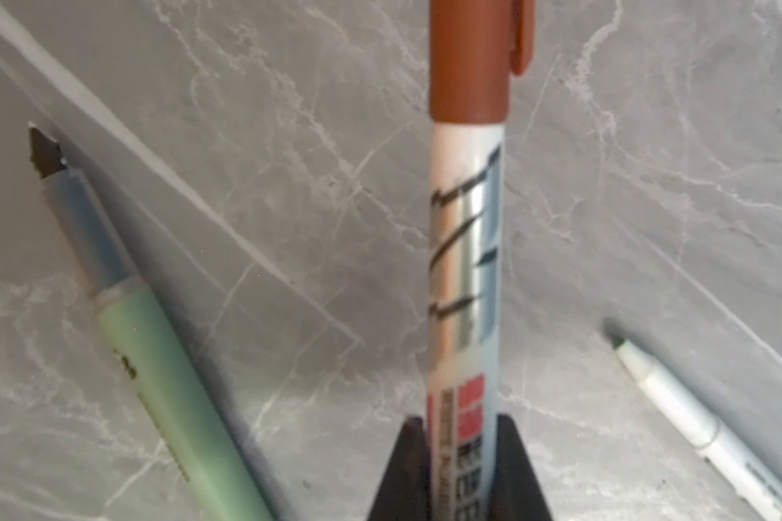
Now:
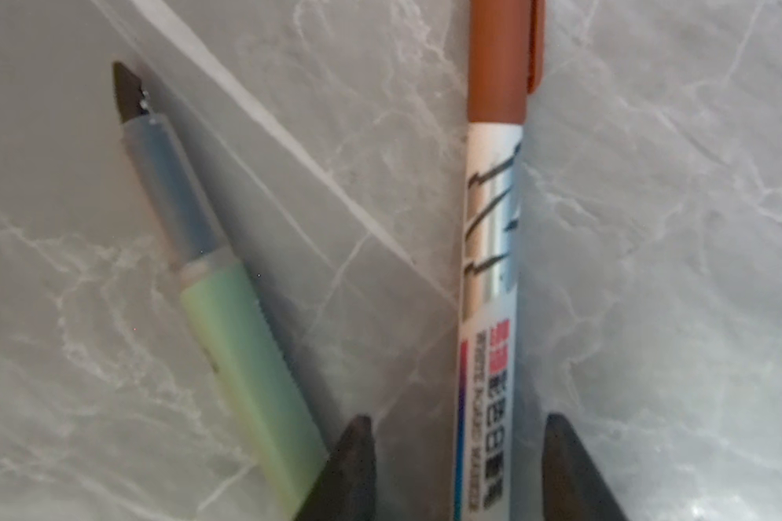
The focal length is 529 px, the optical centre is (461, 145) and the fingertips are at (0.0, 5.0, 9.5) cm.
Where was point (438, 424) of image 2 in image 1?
[312, 411]
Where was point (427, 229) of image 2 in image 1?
[302, 255]
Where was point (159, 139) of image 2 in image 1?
[76, 190]
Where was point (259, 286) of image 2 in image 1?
[166, 307]
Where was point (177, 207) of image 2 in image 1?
[92, 244]
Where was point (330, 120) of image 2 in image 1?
[221, 172]
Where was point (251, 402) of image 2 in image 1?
[164, 406]
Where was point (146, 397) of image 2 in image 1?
[57, 413]
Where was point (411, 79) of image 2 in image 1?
[288, 138]
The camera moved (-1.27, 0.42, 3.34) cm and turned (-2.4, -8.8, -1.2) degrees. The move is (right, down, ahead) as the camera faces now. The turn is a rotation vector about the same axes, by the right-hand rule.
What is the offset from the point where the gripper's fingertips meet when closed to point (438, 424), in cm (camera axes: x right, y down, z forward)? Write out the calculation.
Same point in image 1: (312, 411)
Lens distortion: small
Without the rotation = (312, 411) rotated by (2.4, 8.8, 1.2) degrees = (394, 374)
Parallax in y = 374 - 424 = -50 px
Pixels from centre = 374 - 145 = 229 px
Depth = (focal length * move down - pixels from centre * move ahead) / parallax = (529 * 0.42 - 229 * 3.34) / (-50) = (222.18 - 764.86) / (-50) = -542.68 / (-50) = 10.9 cm
Right of the camera ≈ -0.5 cm
Down from the camera ≈ 5.4 cm
Offset = (right, down, depth) - fingertips = (-0.5, 5.4, 10.9) - (0.0, 5.0, 9.5) = (-0.5, 0.4, 1.4) cm
Would the fingertips close on that exact spot? maybe
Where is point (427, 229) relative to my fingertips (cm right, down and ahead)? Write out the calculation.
Same point in image 1: (302, 255)
Lens distortion: small
Without the rotation = (302, 255) rotated by (2.4, 8.8, 1.2) degrees = (386, 226)
Parallax in x = 386 - 427 = -41 px
Pixels from centre = 386 - 461 = -75 px
Depth = (focal length * move right - pixels from centre * move ahead) / parallax = (529 * (-1.27) - (-75) * 3.34) / (-41) = (-671.83 - (-250.5)) / (-41) = -421.33 / (-41) = 10.3 cm
Right of the camera = (x - centre x) * depth / focal length = (427 - 461) * 10.3 / 529 = -0.7 cm
Down from the camera = (y - centre y) * depth / focal length = (229 - 145) * 10.3 / 529 = 1.6 cm
Offset = (right, down, depth) - fingertips = (-0.7, 1.6, 10.3) - (0.0, 5.0, 9.5) = (-0.7, -3.4, 0.8) cm
Would the fingertips close on that exact spot? no
